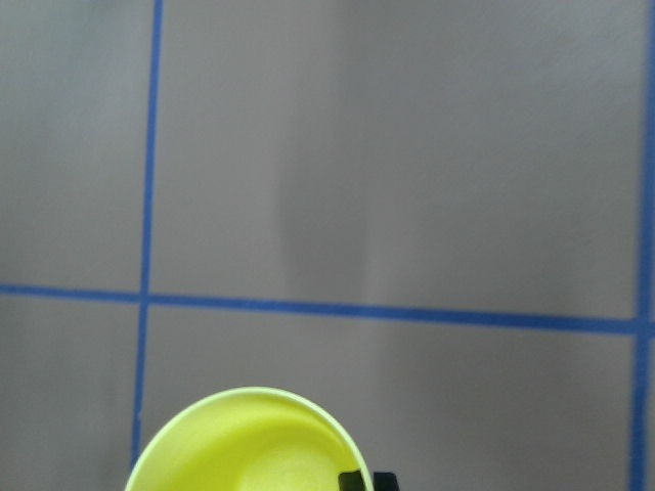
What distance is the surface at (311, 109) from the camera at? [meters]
Approx. 0.378 meters.

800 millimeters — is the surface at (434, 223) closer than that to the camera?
Yes.

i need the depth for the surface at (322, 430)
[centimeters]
Approx. 18.7 centimeters.

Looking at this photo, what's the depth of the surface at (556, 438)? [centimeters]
Approx. 30.6 centimeters.

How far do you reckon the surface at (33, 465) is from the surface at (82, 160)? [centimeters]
Approx. 31.2 centimeters.

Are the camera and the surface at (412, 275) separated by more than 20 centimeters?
Yes.

